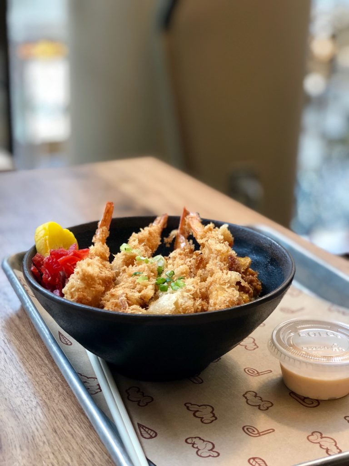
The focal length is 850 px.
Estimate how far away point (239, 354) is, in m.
0.598
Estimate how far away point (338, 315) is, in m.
0.672
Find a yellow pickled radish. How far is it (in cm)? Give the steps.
Pixel: (52, 238)
Edge pixels: (34, 239), (74, 236)
Apparent size = sqrt((74 - 34)**2 + (239 - 236)**2) = 40 px
Physical size ~ 2.9 cm
Depth = focal length * physical size / apparent size = 850 * 2.9 / 40 = 61.6 cm
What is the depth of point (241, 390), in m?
0.557
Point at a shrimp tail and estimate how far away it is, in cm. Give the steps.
Pixel: (104, 225)
Edge pixels: (98, 242), (111, 202)
Apparent size = sqrt((111 - 98)**2 + (242 - 202)**2) = 42 px
Physical size ~ 3.1 cm
Depth = focal length * physical size / apparent size = 850 * 3.1 / 42 = 62.7 cm
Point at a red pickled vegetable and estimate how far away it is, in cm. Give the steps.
Pixel: (57, 267)
Edge pixels: (37, 281), (87, 248)
Apparent size = sqrt((87 - 37)**2 + (281 - 248)**2) = 60 px
Physical size ~ 4.1 cm
Depth = focal length * physical size / apparent size = 850 * 4.1 / 60 = 58.1 cm
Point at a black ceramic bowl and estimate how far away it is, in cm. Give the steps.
Pixel: (168, 332)
Edge pixels: (62, 326), (285, 291)
Apparent size = sqrt((285 - 62)**2 + (326 - 291)**2) = 226 px
Physical size ~ 14.1 cm
Depth = focal length * physical size / apparent size = 850 * 14.1 / 226 = 53.0 cm
